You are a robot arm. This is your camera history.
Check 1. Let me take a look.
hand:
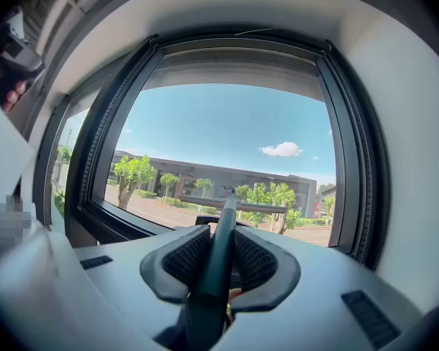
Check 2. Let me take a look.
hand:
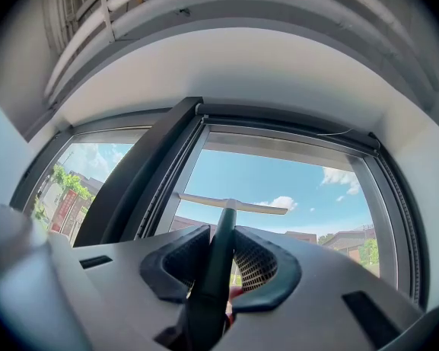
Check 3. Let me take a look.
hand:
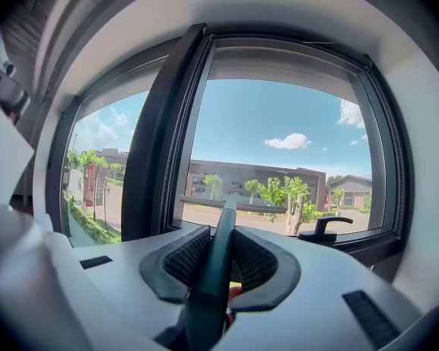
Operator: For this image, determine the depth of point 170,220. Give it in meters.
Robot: Roughly 0.281 meters
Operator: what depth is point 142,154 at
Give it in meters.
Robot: Roughly 0.249 meters
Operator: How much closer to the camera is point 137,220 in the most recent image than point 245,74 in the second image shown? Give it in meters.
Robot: 0.079 meters
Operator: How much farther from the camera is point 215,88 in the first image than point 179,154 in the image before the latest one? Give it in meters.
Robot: 0.076 meters
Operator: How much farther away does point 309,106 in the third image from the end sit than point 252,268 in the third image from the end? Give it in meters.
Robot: Roughly 0.228 meters
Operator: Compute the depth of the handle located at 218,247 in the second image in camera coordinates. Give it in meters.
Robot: Roughly 0.097 meters
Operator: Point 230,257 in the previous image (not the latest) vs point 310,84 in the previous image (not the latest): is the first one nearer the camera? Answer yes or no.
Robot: Yes
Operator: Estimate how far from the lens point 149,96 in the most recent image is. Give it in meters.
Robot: Roughly 0.262 meters
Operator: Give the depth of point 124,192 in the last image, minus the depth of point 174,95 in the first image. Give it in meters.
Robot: -0.119 meters
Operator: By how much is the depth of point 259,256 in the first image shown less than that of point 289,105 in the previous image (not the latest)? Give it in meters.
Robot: 0.302 meters
